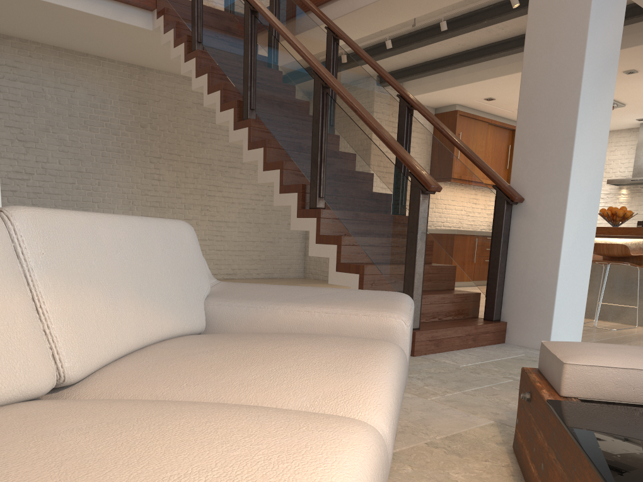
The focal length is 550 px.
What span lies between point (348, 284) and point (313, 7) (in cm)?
317

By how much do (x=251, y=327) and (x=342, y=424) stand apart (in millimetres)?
1025

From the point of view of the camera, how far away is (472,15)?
617 centimetres

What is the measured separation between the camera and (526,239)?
394cm

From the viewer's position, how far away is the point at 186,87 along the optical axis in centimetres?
833

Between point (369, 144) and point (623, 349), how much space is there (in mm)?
2499

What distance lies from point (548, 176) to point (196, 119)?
5800mm

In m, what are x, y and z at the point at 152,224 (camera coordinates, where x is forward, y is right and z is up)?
(1.69, -0.51, 0.05)

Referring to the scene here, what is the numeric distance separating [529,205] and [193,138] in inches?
223

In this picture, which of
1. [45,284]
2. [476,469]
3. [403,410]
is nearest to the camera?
[45,284]

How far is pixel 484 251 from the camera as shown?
4.14m

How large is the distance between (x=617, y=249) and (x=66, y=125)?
647cm

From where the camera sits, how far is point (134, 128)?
7853mm

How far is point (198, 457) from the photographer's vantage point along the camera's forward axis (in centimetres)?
64

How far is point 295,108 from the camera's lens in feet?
14.8

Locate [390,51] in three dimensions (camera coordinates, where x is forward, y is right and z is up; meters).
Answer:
(7.03, 0.82, 2.20)

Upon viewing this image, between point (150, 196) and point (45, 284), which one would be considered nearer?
point (45, 284)

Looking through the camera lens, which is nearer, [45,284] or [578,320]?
[45,284]

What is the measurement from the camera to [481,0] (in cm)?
547

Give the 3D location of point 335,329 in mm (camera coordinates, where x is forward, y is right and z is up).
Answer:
(1775, 44, -286)

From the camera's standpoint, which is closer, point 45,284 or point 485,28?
point 45,284

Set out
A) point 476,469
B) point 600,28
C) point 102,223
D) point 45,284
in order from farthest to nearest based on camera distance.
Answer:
point 600,28, point 476,469, point 102,223, point 45,284

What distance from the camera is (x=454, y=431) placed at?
2.02 m
